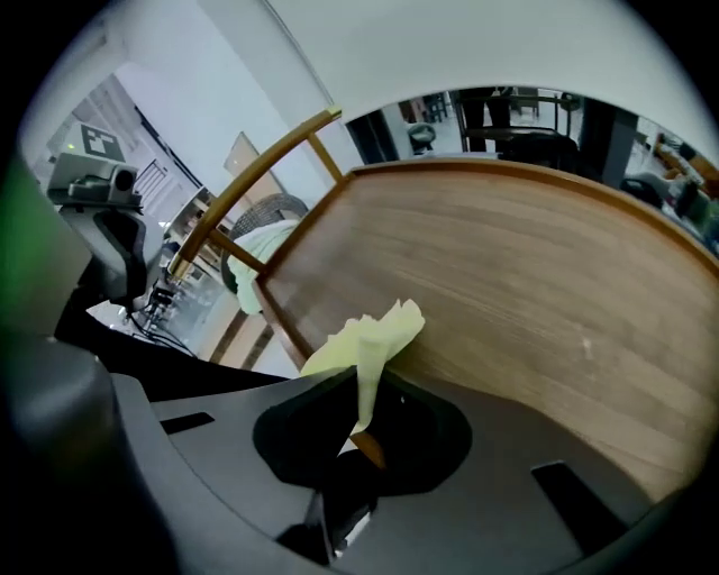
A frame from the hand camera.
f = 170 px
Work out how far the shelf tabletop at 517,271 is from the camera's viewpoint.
That's 0.100 m.
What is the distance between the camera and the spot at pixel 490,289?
0.106 m from the camera.
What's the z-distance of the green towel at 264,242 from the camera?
About 0.672 m.
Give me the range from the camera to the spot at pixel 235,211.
Estimated at 1.227 m.
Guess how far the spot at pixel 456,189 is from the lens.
Roughly 0.166 m.
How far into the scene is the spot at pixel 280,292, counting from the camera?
0.221 m, roughly.
